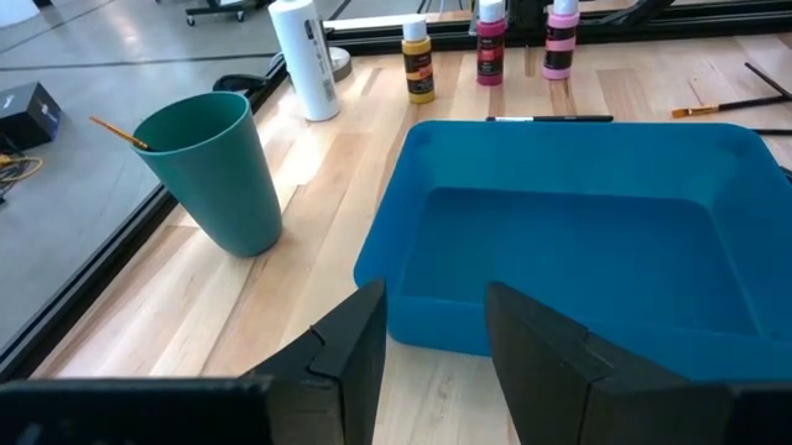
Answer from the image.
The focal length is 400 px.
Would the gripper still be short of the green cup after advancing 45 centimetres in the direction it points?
no
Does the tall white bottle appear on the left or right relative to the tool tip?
left
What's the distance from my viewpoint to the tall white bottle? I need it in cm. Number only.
45.1
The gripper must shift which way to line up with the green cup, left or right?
left
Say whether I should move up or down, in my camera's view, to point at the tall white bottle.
up
